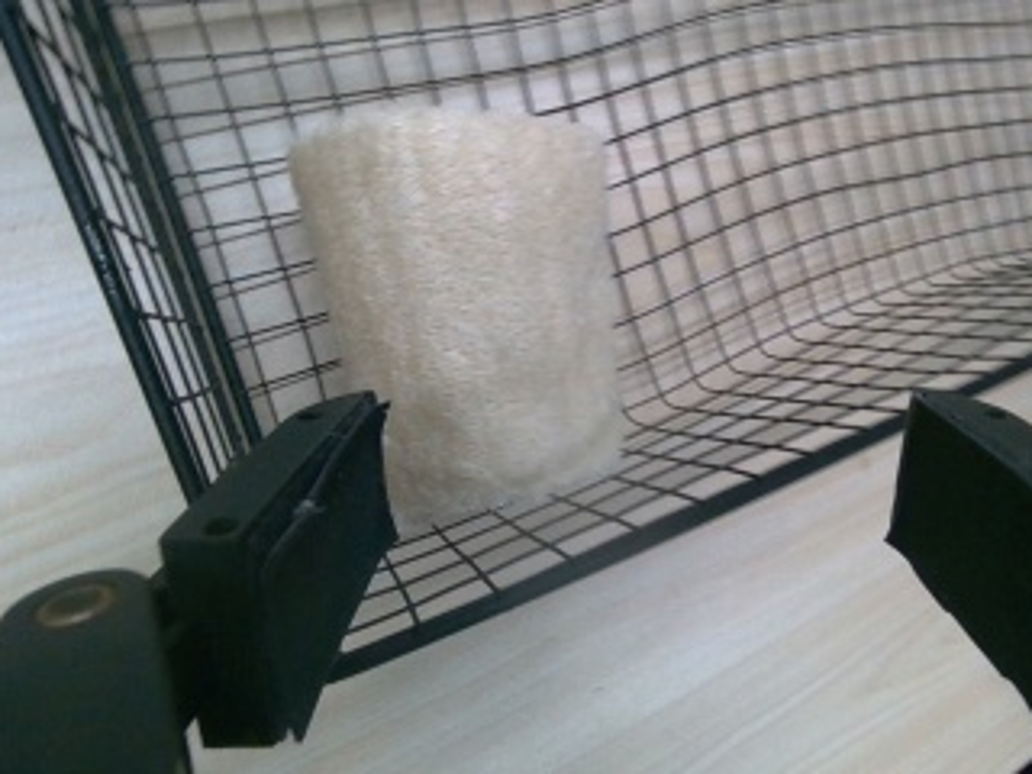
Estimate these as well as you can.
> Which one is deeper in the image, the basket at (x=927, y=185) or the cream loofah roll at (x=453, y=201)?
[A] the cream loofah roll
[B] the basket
[B] the basket
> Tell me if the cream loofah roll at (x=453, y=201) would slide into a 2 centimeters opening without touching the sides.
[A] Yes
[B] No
[B] No
